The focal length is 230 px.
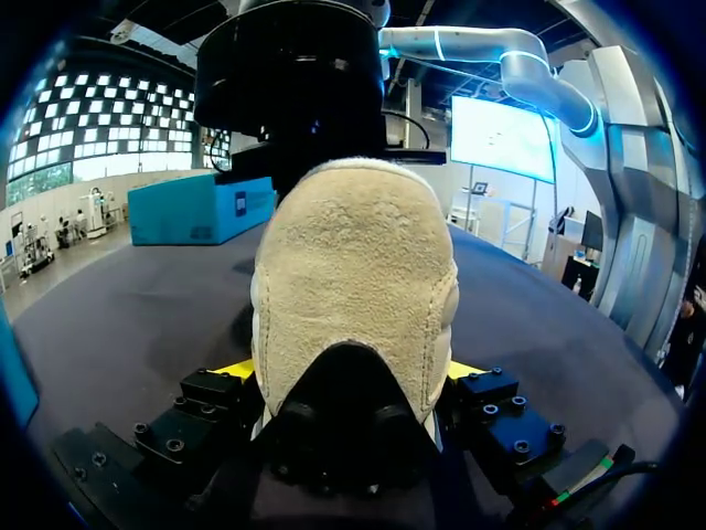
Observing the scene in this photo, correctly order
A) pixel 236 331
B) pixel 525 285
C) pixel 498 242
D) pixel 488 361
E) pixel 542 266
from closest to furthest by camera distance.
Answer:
pixel 488 361 → pixel 236 331 → pixel 525 285 → pixel 542 266 → pixel 498 242

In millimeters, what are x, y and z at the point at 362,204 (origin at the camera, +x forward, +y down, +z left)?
(75, -22, -4)

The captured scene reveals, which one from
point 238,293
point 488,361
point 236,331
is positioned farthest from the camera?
point 238,293

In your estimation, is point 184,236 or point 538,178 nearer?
point 184,236

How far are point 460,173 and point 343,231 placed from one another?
5074mm

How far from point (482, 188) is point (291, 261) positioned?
4.294 meters

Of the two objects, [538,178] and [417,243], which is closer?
[417,243]

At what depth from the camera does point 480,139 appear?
1.520 m

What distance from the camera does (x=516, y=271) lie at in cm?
35.2

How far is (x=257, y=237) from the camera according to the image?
45.8cm

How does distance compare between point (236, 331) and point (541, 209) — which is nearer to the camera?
point (236, 331)

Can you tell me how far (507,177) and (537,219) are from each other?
846mm

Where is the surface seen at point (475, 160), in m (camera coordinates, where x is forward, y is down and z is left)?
(1.597, -0.919, -1.045)

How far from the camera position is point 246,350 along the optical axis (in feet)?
0.495

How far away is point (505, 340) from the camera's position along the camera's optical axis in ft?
0.553

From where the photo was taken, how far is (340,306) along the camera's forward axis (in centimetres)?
7.5

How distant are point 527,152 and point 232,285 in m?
2.209

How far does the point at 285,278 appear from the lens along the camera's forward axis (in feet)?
0.255

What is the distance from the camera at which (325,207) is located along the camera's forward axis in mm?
75

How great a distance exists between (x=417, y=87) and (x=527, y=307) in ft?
19.722

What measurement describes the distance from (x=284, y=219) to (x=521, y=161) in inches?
85.23

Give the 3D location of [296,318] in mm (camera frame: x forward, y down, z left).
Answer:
(76, 16, 19)

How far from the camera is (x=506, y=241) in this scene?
2.976m
